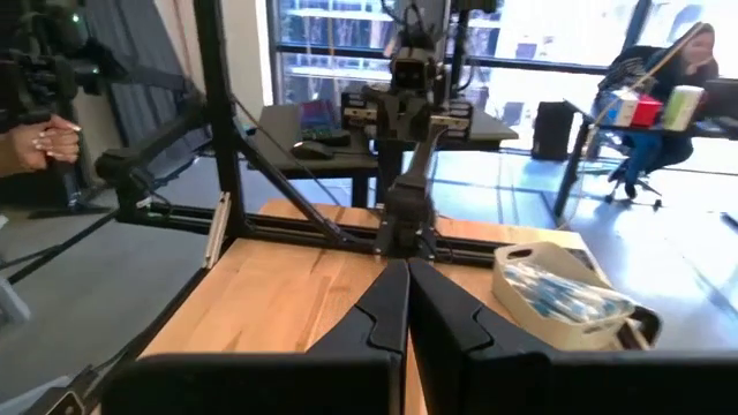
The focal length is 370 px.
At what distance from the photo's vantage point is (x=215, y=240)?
0.723 meters

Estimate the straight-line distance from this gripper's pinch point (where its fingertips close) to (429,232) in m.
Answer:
0.685

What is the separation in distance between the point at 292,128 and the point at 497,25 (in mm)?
2974

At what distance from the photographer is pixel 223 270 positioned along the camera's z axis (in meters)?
0.695

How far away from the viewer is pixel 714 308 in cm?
197.3

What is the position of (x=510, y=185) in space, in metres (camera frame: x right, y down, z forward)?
(1.153, -0.206, 3.185)

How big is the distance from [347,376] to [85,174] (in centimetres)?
313.0

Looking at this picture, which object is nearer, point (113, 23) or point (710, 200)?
point (113, 23)

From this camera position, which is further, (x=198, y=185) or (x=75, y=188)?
(x=198, y=185)

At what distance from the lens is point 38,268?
1.845 m

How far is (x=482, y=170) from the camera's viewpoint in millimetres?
3433

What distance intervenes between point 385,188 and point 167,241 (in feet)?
5.390

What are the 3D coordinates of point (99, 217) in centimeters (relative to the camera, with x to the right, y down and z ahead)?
(-172.5, 5.1, 231.0)

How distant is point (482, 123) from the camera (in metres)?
1.173

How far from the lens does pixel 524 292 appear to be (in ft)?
2.084

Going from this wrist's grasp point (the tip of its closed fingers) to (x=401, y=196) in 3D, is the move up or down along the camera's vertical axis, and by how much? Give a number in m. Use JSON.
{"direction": "up", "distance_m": 0.042}

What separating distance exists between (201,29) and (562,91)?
364.7 cm

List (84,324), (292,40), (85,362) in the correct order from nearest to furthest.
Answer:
(85,362)
(84,324)
(292,40)

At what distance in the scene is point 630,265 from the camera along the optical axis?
2.276 meters

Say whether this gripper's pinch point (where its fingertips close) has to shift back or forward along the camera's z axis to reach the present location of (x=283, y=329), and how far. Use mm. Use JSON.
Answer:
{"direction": "forward", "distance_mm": 474}

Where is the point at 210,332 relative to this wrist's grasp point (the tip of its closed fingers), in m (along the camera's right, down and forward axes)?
(-0.263, 0.170, 0.458)

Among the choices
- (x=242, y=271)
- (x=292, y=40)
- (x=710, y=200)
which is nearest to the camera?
(x=242, y=271)

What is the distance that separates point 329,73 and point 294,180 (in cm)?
297.7

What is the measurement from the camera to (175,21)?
3.289 meters

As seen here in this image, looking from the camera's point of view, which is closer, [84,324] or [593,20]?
[84,324]

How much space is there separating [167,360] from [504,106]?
13.082 feet

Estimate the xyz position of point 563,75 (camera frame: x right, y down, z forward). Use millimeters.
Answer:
(1749, -1245, 3449)
